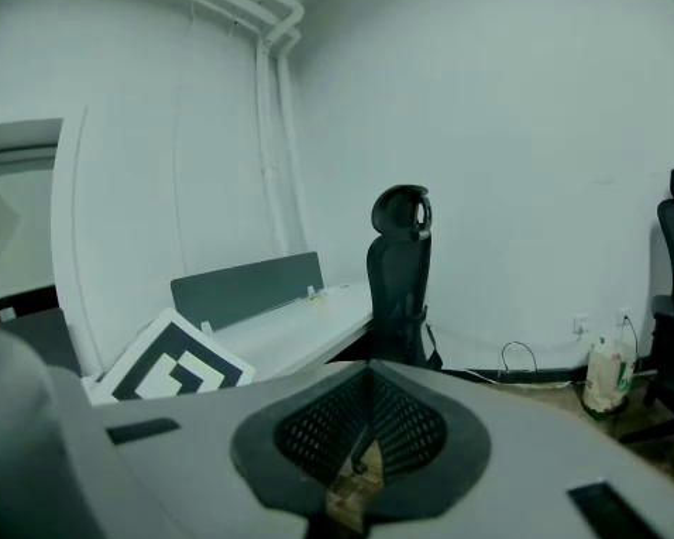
How far is the spot at pixel 224,181 from me, looking through this camera?
Answer: The estimated depth of the spot at pixel 224,181 from the camera is 1.061 meters.
How far from the camera would you say the spot at pixel 302,153 is?
Answer: The distance between the lens and the spot at pixel 302,153 is 1.417 meters.
Where along the depth axis is the spot at pixel 341,312, counting from the camera?
Answer: From where the picture was taken, the spot at pixel 341,312 is about 0.789 meters away.
How much distance separates the camera from the spot at pixel 203,256?
Answer: Seen from the camera, the spot at pixel 203,256 lies at a depth of 0.970 meters.
